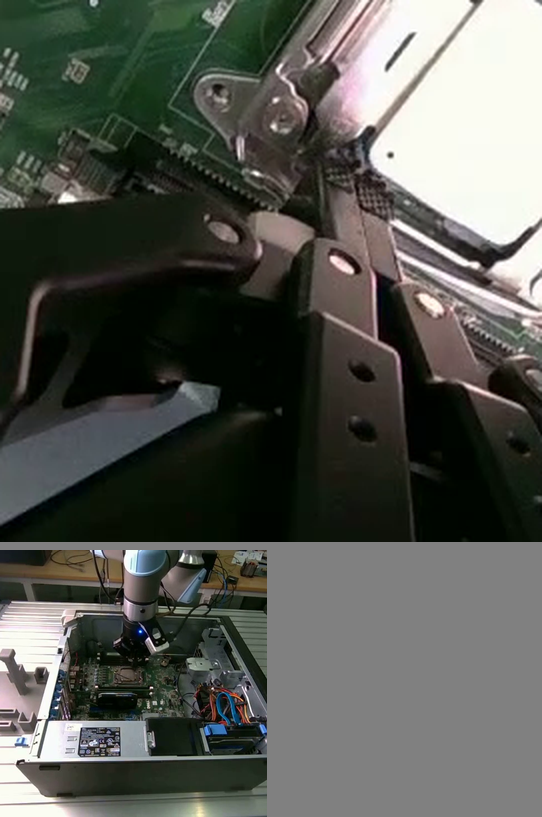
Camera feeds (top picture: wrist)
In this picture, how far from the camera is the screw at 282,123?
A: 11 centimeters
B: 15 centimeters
B
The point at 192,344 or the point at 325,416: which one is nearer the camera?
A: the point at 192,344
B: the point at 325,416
B
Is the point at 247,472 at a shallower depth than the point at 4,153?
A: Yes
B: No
A
